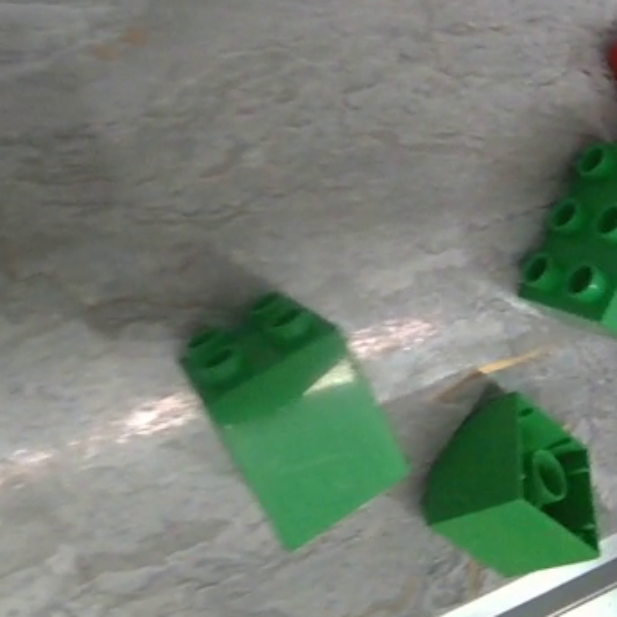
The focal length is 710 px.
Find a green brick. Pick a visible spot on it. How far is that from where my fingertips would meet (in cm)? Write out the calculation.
Where the fingertips would meet: at (278, 515), depth ~ 9.3 cm
Green brick: at (508, 499), depth ~ 16.4 cm
Forward = object depth - fingertip depth = 16.4 - 9.3 = 7.1 cm
Right of the fingertips ~ 5.5 cm
Down from the fingertips ~ 2.3 cm
Straight-line distance = sqrt(forward**2 + right**2 + down**2) = sqrt(7.1**2 + 5.5**2 + 2.3**2) = 9.3 cm
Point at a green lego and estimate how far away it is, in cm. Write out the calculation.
Position in the image: (286, 393)
Edges: (244, 322), (353, 512)
Apparent size = sqrt((353 - 244)**2 + (512 - 322)**2) = 219 px
Physical size ~ 4.6 cm
Distance = focal length * physical size / apparent size = 710 * 4.6 / 219 = 14.9 cm
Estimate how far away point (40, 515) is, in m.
0.162
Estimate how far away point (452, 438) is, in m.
0.190
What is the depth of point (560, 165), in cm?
19.0
